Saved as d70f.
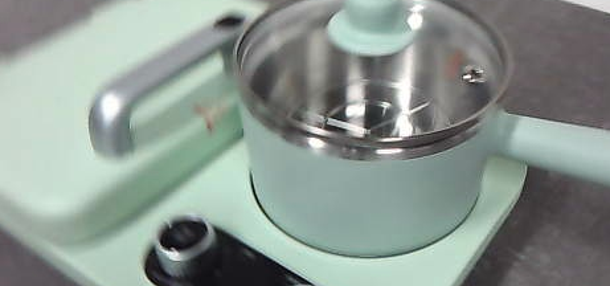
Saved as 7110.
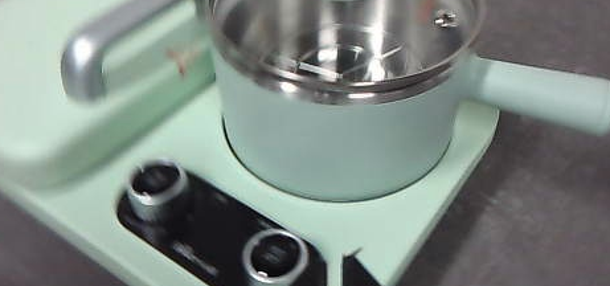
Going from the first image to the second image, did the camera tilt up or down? Down.
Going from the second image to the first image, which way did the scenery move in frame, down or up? Down.
